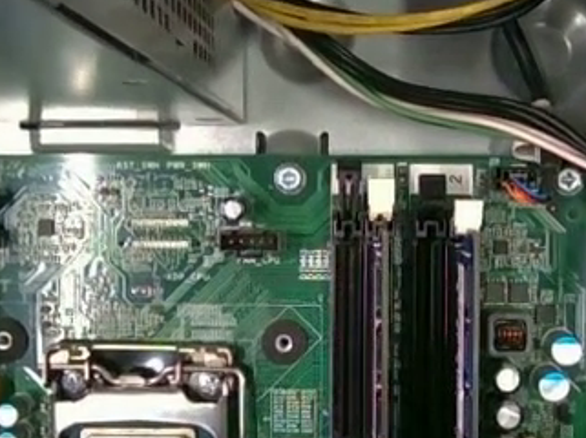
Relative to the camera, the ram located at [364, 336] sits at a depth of 18.1 cm.
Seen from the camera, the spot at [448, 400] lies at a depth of 17.5 cm.
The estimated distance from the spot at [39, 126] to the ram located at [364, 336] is 10.3 cm.
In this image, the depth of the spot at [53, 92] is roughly 14.1 cm.
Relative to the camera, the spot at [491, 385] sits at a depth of 17.8 cm.
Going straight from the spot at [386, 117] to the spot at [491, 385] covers 7.5 cm.
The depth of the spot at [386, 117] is 19.3 cm.
